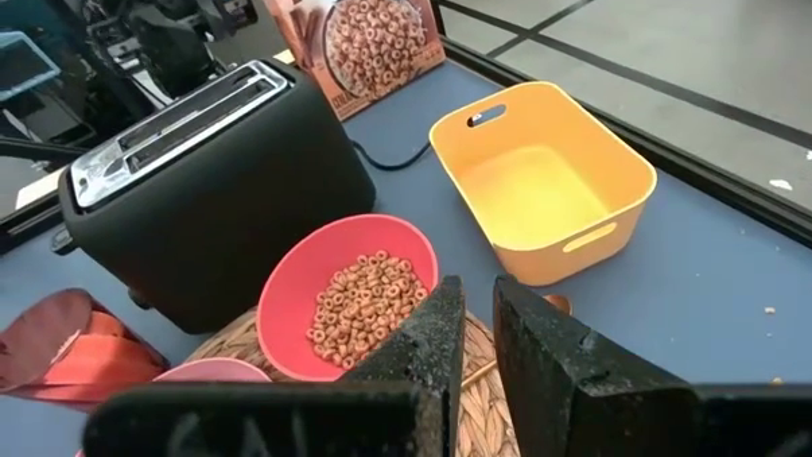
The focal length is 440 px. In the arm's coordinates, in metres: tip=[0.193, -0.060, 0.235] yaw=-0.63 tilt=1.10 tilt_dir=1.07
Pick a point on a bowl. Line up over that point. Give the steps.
Bowl: pixel (353, 295)
Spot straight below the gripper: below the picture
Error right in the picture ~ -0.140 m
Error up in the picture ~ 0.147 m
Picture right, in the arm's axes = (cos(yaw), sin(yaw)) = (cos(-0.63), sin(-0.63)) = (0.808, -0.589)
Picture up, in the arm's axes = (-sin(yaw), cos(yaw)) = (0.589, 0.808)
Move = error right * picture right + error up * picture up = -0.140 * (0.808, -0.589) + 0.147 * (0.589, 0.808) = (-0.027, 0.201) m
Target = tip + move = (0.193, -0.060) + (-0.027, 0.201) = (0.166, 0.141) m
Length of the move = sqrt((-0.027)**2 + 0.201**2) = 0.203 m
Lined up before moving (within 0.02 m)? 0.203 >= 0.02, so no
